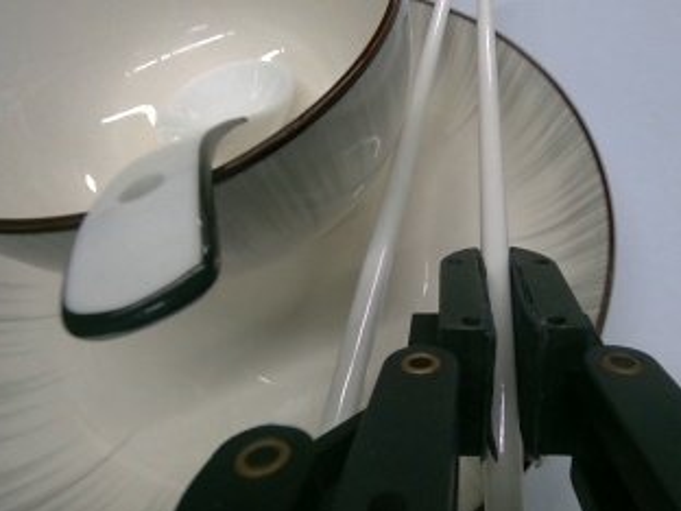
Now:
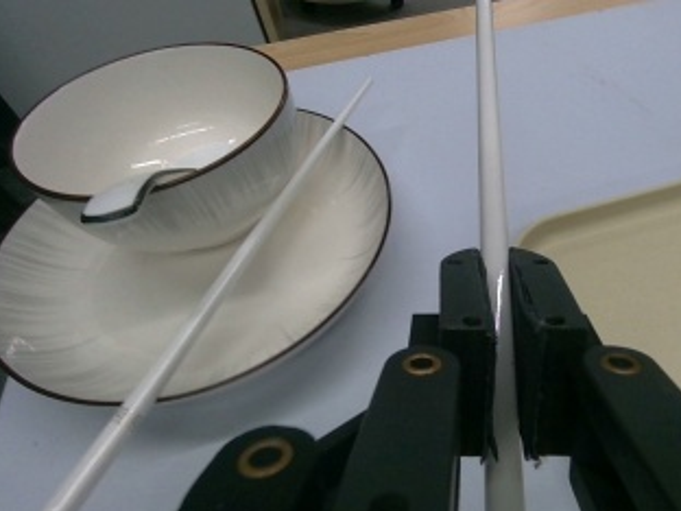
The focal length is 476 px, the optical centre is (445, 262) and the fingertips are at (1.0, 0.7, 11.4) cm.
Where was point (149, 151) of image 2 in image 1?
[126, 90]
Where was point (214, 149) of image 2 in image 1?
[238, 73]
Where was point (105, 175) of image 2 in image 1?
[66, 148]
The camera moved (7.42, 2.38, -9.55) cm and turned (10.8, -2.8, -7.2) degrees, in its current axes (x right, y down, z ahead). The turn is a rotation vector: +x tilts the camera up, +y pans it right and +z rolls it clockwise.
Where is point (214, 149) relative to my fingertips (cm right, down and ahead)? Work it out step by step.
In image 1: (238, 73)
Lens distortion: small
With the camera's turn undone = (238, 73) rotated by (-10.8, 2.8, 7.2) degrees = (294, 152)
Disparity in x = 294 − 214 = 80 px
Pixels from centre = 294 − 445 = -151 px
Depth = (focal length × move right − pixels from centre × move ahead) ÷ disparity = (476 × 7.42 − (-151) × (-9.55)) ÷ 80 = (3531.92 − 1442.05) ÷ 80 = 2089.87 ÷ 80 = 26.1 cm
Right of the camera = (x − centre x) × depth ÷ focal length = (214 − 445) × 26.1 ÷ 476 = -12.7 cm
Down from the camera = (y − centre y) × depth ÷ focal length = (149 − 262) × 26.1 ÷ 476 = -6.2 cm
Offset = (right, down, depth) − fingertips = (-12.7, -6.2, 26.1) − (1.0, 0.7, 11.4) = (-13.7, -6.9, 14.7) cm
Between the fingers? no
